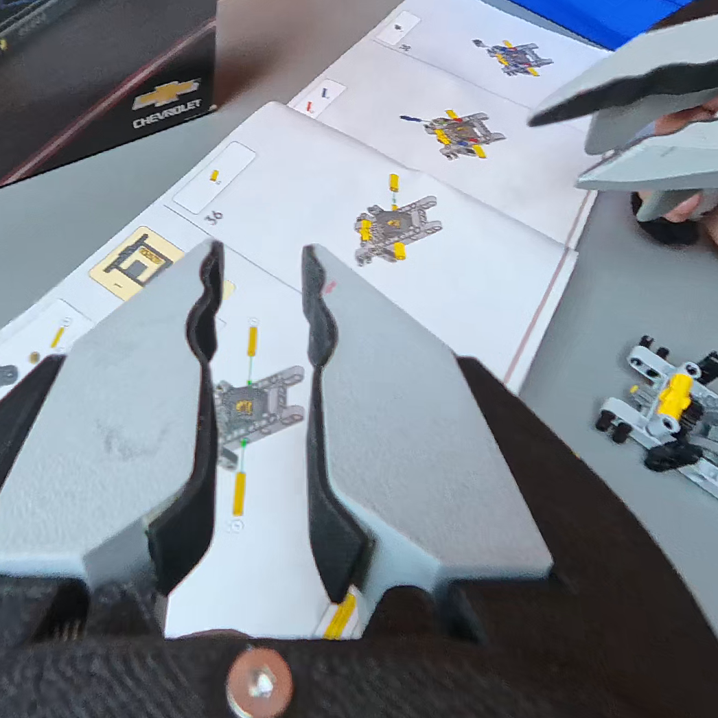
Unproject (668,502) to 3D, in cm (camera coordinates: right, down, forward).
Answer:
(12.2, 5.6, 26.2)

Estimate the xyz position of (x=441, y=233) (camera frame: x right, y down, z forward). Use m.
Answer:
(0.040, -0.068, 0.300)

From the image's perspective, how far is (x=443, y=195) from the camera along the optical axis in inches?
12.42

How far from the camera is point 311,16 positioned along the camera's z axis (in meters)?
0.412

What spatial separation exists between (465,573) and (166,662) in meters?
0.034

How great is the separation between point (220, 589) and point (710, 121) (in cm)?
24.9

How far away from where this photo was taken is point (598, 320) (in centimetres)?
30.9

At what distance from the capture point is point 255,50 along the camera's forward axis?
1.213ft

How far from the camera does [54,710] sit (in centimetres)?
4.8

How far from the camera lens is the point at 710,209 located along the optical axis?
0.337 m

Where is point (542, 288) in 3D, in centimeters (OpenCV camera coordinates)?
(8.5, -3.7, 28.9)

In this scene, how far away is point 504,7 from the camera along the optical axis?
1.622ft

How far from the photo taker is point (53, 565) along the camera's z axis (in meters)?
0.061

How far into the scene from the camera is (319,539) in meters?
0.080

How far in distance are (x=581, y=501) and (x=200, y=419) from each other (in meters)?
0.052
